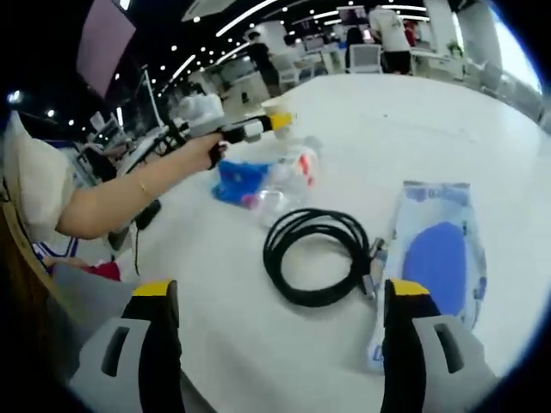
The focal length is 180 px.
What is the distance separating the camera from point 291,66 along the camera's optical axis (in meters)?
2.206

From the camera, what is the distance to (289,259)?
0.653 feet

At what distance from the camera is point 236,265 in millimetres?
218

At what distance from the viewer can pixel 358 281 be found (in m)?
0.144

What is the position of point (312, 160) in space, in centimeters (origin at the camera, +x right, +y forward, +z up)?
(4.6, 24.8, 6.0)

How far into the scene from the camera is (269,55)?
233.2 centimetres

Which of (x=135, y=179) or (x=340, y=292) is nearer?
(x=340, y=292)

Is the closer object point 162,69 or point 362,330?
point 362,330

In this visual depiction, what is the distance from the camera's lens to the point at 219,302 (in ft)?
0.617

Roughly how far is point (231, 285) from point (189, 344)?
0.335 ft

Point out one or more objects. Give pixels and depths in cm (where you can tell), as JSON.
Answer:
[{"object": "crumpled plastic bag", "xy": [269, 179], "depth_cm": 24.6}, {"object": "clear pouch", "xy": [435, 258]}, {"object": "paper cup", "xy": [277, 105], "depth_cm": 30.5}, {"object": "white table", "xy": [413, 128], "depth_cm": 27.6}, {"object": "coiled black cable", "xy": [316, 256]}]

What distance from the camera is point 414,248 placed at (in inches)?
5.53

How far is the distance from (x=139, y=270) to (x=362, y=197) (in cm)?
42.7

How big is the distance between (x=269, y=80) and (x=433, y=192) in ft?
11.983

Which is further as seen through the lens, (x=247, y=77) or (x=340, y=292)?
(x=247, y=77)

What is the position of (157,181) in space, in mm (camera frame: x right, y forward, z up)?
(-190, 237, 34)

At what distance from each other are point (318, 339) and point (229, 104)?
529.5cm

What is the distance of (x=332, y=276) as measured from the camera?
16.8cm
